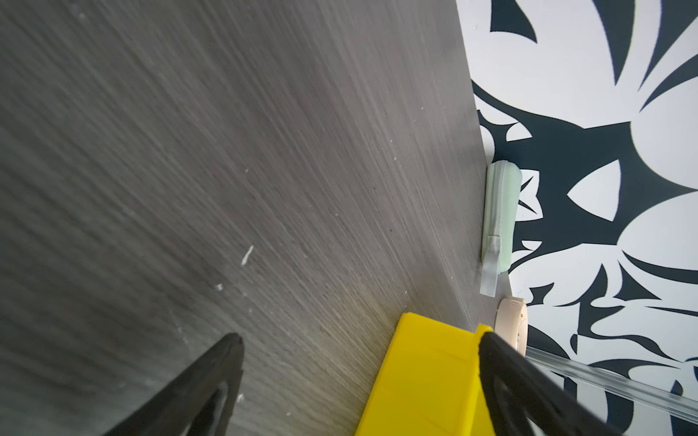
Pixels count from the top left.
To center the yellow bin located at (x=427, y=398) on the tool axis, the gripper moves 6 cm to the right and 11 cm down.
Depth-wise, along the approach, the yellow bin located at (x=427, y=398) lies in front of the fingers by 4 cm.
